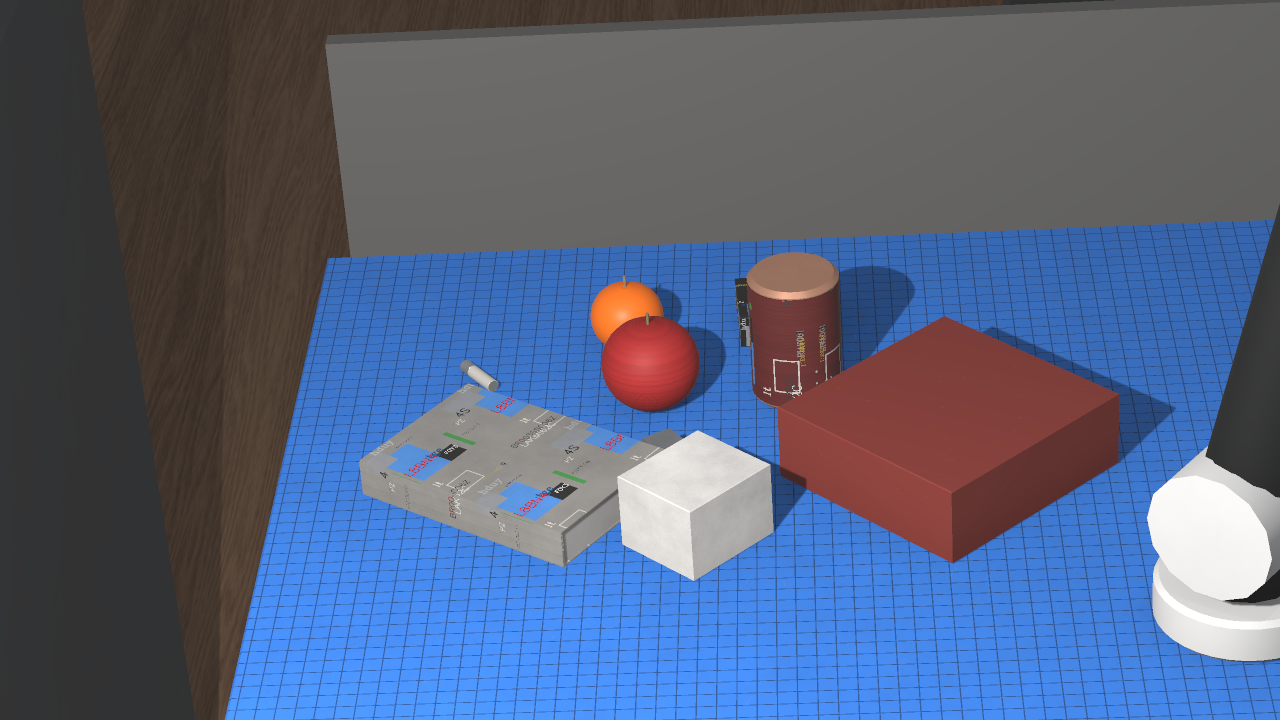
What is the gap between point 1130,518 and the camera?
257.2cm

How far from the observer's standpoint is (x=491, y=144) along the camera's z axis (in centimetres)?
316.4

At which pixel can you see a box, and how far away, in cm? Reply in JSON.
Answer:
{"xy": [948, 437], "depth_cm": 256.7}

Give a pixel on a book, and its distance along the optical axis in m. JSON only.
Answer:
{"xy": [507, 473], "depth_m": 2.623}

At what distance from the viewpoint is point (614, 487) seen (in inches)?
102.22

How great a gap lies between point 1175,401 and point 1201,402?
21mm

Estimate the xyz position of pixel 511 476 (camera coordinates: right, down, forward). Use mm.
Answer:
(-99, 90, 2619)

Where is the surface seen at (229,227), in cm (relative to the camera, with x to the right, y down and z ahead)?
(-54.8, -17.7, 452.5)

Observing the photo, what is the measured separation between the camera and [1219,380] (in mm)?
2737

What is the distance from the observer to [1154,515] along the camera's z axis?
2.40 metres

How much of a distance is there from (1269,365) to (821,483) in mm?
442

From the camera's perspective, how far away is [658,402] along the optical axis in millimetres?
2719

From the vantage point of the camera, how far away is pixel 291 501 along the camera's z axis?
2666 mm

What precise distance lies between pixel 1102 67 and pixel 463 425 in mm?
771

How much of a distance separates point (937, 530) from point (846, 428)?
4.48 inches

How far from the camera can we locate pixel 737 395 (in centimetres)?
276.3

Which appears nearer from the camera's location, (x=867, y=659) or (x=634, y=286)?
(x=867, y=659)

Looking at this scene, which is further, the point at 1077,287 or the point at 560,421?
the point at 1077,287

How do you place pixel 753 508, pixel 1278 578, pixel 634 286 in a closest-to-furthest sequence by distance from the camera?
pixel 1278 578 → pixel 753 508 → pixel 634 286
